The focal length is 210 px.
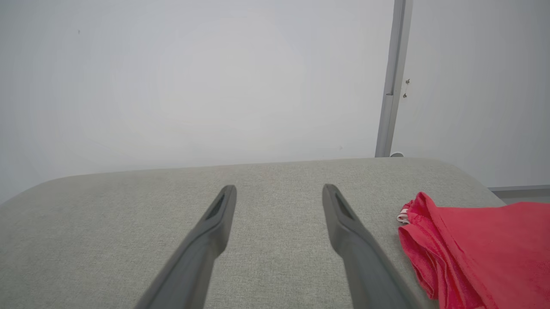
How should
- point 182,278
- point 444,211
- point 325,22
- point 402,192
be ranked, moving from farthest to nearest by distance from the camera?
point 325,22, point 402,192, point 444,211, point 182,278

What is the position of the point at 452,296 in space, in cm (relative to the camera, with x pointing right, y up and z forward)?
(16.0, -12.9, 18.1)

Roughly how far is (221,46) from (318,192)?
1.412 ft

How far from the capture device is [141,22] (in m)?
0.50

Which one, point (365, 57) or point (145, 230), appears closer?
point (145, 230)

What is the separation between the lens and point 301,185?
376 millimetres

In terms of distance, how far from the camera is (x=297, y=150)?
64.9 centimetres

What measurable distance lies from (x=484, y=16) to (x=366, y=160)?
495 mm

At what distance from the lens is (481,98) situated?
0.60m

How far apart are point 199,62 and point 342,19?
1.211 ft

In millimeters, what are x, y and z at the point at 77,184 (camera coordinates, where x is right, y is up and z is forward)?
(-489, -78, 510)

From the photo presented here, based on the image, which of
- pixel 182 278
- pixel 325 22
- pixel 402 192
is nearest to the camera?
pixel 182 278

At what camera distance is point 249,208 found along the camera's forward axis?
333mm

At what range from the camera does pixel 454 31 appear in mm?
522

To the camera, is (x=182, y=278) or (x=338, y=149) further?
(x=338, y=149)

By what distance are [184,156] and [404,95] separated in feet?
2.25

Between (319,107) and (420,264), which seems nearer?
(420,264)

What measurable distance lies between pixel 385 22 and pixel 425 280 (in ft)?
1.74

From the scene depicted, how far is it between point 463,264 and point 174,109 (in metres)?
0.67

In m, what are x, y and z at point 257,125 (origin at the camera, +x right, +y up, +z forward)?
(-0.050, 0.082, 0.618)

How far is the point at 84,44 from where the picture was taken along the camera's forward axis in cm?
52.9

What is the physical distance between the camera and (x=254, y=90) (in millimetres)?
575

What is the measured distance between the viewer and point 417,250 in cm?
22.5
